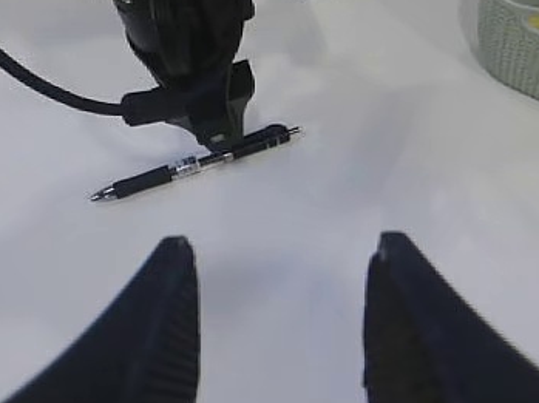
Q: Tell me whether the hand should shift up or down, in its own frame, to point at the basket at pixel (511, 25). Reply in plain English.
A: The gripper should go down.
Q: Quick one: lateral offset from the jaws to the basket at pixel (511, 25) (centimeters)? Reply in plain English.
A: Best guess: 15.8 centimeters to the right.
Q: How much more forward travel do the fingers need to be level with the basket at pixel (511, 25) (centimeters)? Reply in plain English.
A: Roughly 36.0 centimeters.
